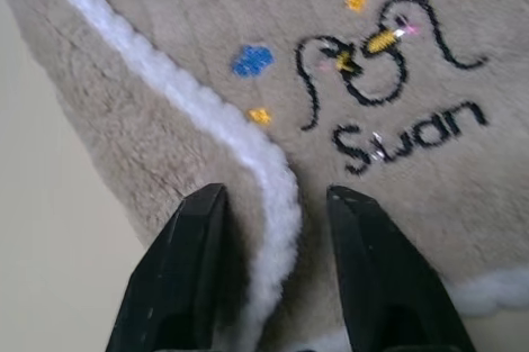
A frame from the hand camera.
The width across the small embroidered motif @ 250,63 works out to 0.011 m.
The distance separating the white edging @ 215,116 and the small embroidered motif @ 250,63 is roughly 0.018 m.
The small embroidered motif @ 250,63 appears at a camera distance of 0.125 m.
